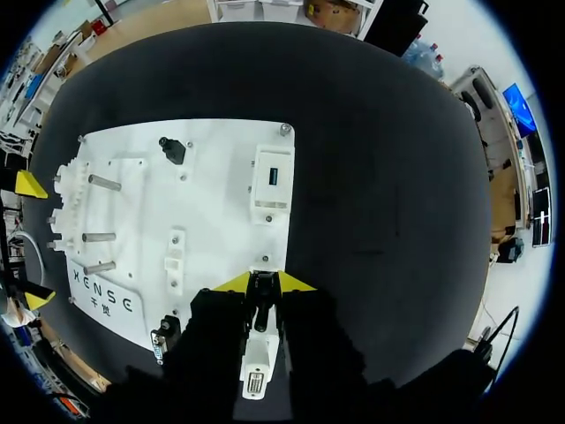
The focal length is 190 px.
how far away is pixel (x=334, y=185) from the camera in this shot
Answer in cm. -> Approx. 15.5 cm
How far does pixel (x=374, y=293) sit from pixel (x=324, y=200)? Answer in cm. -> Approx. 10.4 cm
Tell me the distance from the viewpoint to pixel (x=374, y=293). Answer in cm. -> Approx. 14.6 cm
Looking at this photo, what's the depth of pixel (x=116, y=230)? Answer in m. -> Approx. 0.137 m
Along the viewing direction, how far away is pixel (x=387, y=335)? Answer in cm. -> Approx. 14.1 cm
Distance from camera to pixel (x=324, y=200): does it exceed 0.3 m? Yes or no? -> No
